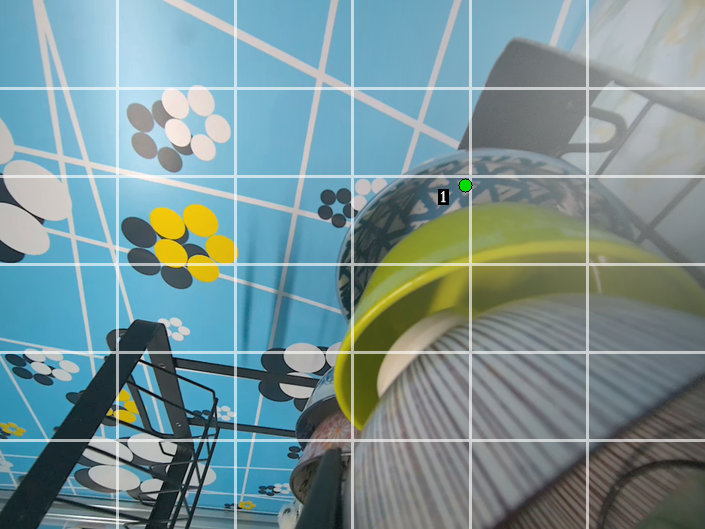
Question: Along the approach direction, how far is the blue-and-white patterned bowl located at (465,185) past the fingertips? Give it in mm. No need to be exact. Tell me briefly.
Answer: 54mm or so.

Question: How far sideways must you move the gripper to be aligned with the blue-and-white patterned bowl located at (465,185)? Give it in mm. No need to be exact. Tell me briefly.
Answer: 41mm to the right or so.

